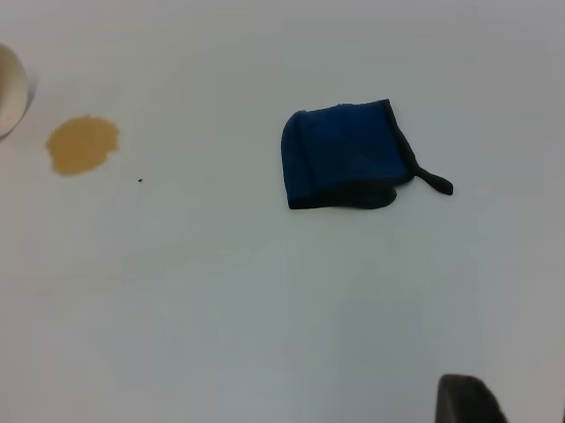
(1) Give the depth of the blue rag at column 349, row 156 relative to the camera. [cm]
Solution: 59.6 centimeters
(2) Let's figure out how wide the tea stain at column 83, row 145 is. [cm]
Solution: 6.9 centimeters
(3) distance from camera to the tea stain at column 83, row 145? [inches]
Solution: 24.5 inches
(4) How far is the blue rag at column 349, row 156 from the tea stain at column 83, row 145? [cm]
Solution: 26.4 centimeters
